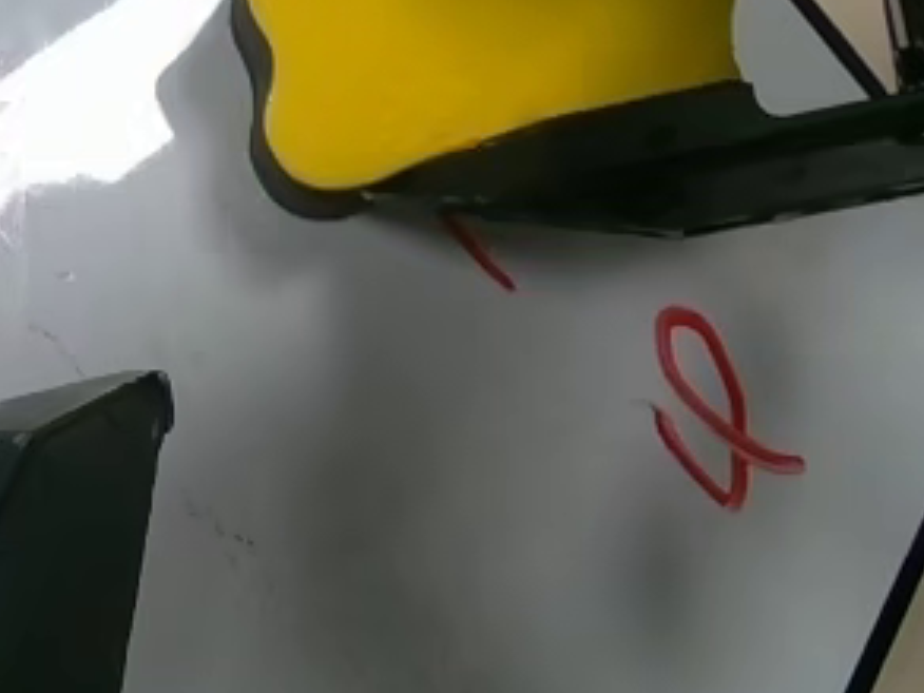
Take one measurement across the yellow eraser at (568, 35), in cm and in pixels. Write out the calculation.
True span: about 6.1 cm
Edge pixels: (268, 58), (732, 23)
Apparent span = sqrt((732 - 268)^2 + (58 - 23)^2) = 465 px
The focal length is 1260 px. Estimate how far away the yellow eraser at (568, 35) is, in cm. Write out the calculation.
Depth = focal length * true span / apparent span = 1260 * 6.1 / 465 = 16.5 cm
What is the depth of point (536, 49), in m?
0.159
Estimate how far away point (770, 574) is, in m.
0.194
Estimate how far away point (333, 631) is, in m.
0.158
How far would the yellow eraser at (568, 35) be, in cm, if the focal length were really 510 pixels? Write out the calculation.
Depth = focal length * true span / apparent span = 510 * 6.1 / 465 = 6.7 cm
